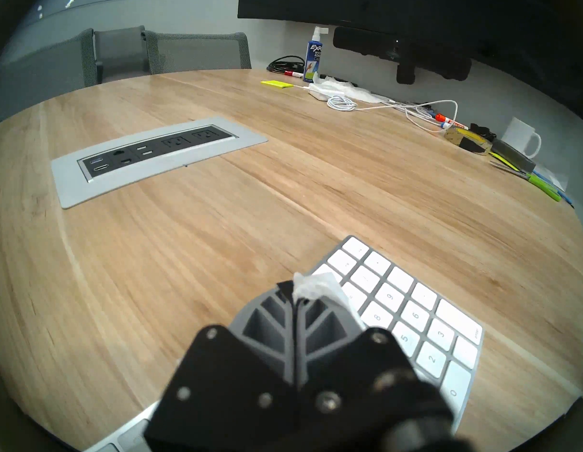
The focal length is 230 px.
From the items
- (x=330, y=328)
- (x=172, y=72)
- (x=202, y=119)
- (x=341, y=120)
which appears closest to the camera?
(x=330, y=328)

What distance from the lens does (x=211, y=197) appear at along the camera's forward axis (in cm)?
20.4

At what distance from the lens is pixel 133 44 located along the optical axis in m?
1.611

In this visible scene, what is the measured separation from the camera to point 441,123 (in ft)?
1.935

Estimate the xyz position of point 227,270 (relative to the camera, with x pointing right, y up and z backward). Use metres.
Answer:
(-0.041, -0.029, -0.149)

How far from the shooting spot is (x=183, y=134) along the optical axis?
301 mm

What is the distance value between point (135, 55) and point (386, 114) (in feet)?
7.353

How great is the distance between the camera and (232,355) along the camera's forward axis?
67 mm

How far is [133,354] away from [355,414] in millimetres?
110

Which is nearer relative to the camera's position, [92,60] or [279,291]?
[279,291]

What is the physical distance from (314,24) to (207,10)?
0.885 m

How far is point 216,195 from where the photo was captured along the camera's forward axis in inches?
8.16

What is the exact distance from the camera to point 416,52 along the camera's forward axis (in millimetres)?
609

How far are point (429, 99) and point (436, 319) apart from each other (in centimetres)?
89.8

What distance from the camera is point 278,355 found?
0.072 m

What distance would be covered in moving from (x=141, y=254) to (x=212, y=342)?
0.107 meters

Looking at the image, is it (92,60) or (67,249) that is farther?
(92,60)

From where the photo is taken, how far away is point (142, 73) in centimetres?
175.9

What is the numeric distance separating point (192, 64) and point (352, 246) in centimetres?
96.4

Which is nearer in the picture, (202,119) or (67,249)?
(67,249)

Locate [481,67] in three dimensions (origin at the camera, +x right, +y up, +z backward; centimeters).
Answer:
(60.7, 50.6, -59.0)

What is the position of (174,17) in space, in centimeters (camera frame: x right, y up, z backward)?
(-91.0, 160.7, -147.3)

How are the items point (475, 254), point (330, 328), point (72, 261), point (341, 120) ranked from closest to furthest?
point (330, 328) < point (72, 261) < point (475, 254) < point (341, 120)
